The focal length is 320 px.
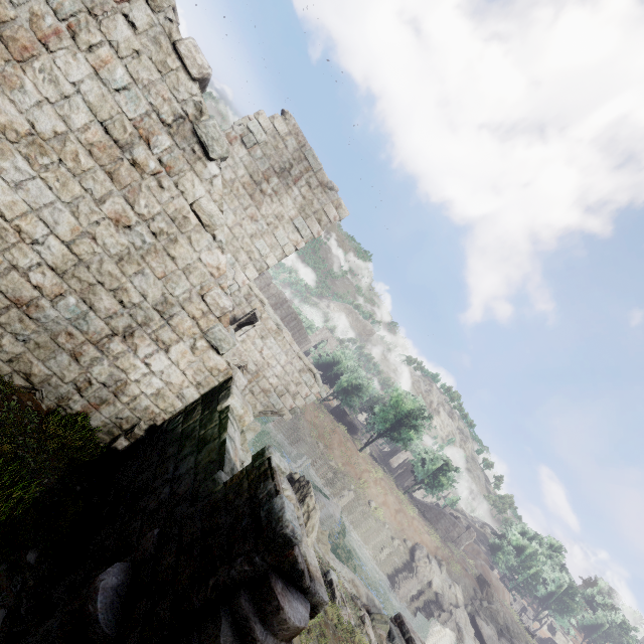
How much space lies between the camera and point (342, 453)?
147 ft

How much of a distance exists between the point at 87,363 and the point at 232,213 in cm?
686

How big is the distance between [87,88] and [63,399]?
6.12 m

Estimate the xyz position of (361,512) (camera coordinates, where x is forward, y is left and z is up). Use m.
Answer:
(39.50, -4.88, -23.39)

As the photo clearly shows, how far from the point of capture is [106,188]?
617 cm

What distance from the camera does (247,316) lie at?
39.0 feet

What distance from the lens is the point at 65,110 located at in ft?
18.7

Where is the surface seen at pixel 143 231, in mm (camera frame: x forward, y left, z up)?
(6562, 3640, 1835)

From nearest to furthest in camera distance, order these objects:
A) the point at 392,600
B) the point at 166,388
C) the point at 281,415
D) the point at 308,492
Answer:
the point at 166,388, the point at 308,492, the point at 281,415, the point at 392,600

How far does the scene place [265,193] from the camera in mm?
11625

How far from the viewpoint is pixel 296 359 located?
551 inches

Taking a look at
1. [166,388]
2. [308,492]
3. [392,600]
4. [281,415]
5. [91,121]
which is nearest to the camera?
[91,121]

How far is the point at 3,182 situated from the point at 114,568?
6.49 meters

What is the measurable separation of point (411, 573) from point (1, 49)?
1992 inches

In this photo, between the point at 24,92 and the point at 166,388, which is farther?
the point at 166,388

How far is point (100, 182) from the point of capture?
241 inches

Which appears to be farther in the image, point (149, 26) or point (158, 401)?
point (158, 401)

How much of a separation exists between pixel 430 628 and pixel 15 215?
141 ft

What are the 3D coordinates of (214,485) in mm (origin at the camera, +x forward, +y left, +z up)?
(4758, 1583, -2416)

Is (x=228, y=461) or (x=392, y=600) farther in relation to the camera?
(x=392, y=600)

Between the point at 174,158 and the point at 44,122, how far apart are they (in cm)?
209

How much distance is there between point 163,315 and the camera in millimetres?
7125

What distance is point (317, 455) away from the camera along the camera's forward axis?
39.8 m
